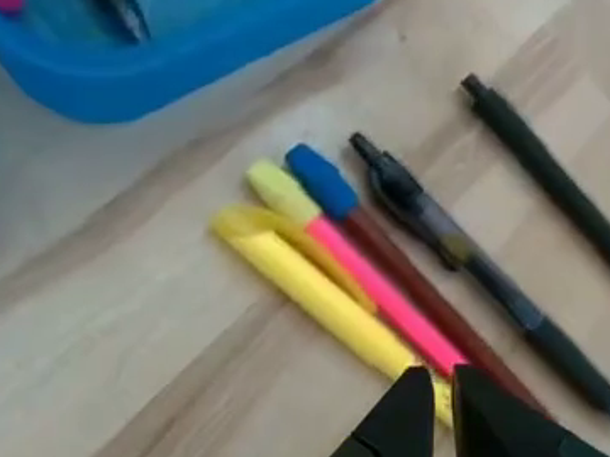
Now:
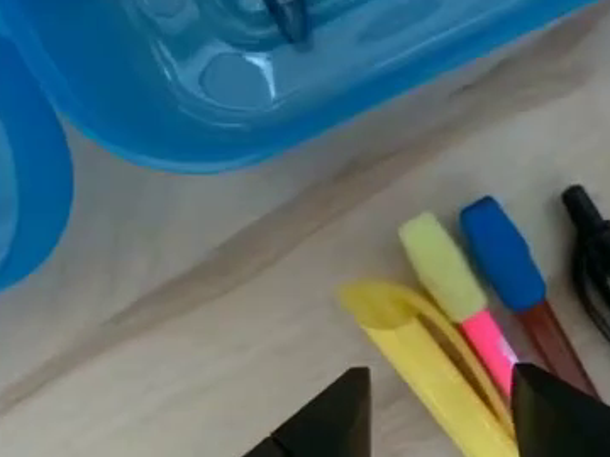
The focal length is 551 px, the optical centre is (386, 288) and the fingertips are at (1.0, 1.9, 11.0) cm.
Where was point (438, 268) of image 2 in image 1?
[279, 189]
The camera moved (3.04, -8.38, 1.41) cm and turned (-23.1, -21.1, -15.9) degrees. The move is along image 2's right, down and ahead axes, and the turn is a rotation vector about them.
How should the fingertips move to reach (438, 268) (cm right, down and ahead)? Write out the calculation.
In image 1: (279, 189)
Lens distortion: small
With the camera's turn undone = (279, 189) rotated by (23.1, 21.1, 15.9) degrees = (557, -76)
Parallax in y = -76 - 268 = -344 px
Pixels from centre = -76 - 288 = -364 px
Depth = (focal length * move down - pixels from centre * move ahead) / parallax = (551 * (-8.38) - (-364) * 1.41) / (-344) = (-4617.38 - (-513.24)) / (-344) = -4104.14 / (-344) = 11.9 cm
Right of the camera = (x - centre x) * depth / focal length = (438 - 386) * 11.9 / 551 = 1.1 cm
Down from the camera = (y - centre y) * depth / focal length = (268 - 288) * 11.9 / 551 = -0.4 cm
Offset = (right, down, depth) - fingertips = (1.1, -0.4, 11.9) - (1.0, 1.9, 11.0) = (0.1, -2.3, 0.9) cm
Would closing now pinch that exact spot? no
